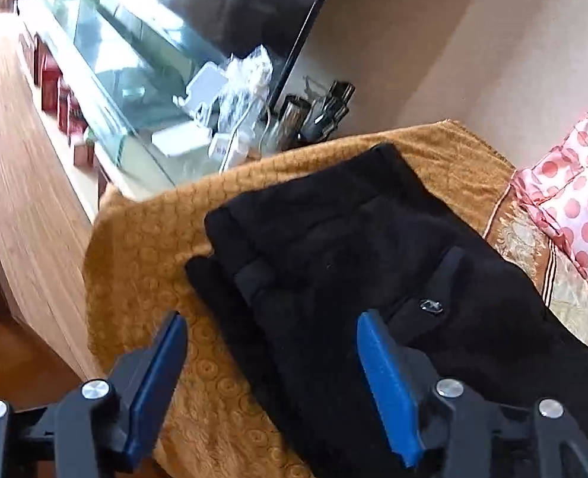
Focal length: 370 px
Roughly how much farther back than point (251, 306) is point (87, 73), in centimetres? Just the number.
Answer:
57.7
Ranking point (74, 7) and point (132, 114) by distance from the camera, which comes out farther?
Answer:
point (74, 7)
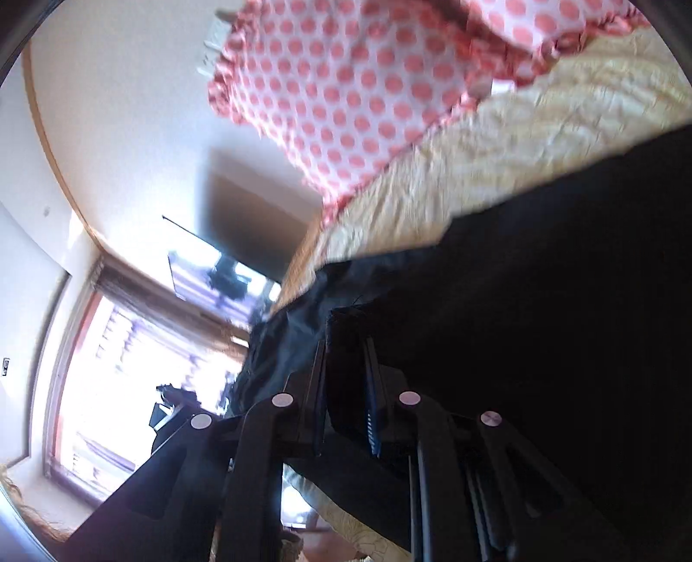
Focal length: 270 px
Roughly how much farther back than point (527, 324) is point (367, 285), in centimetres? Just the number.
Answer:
14.9
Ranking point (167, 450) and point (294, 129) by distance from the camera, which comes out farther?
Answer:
point (294, 129)
